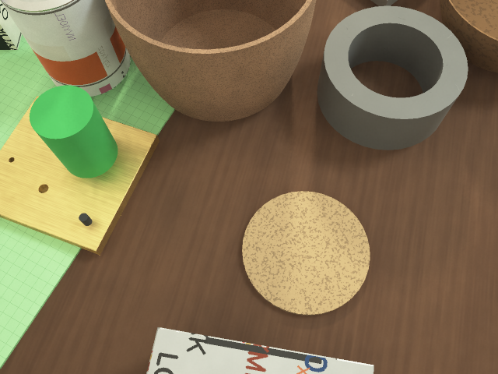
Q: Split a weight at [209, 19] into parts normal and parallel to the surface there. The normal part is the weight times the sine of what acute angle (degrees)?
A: About 90°.
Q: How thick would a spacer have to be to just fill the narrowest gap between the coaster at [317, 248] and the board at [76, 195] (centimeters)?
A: About 9.9 centimeters.
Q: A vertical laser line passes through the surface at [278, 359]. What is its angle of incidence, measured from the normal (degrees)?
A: About 0°.
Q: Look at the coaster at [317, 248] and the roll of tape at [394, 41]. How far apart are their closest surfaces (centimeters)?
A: About 5.8 centimeters.
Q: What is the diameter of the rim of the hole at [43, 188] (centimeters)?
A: About 0.8 centimeters.
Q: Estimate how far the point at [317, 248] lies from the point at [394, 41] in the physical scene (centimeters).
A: About 19.9 centimeters.
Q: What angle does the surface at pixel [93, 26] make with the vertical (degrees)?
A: About 0°.
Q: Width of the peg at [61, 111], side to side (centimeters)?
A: About 4.5 centimeters.
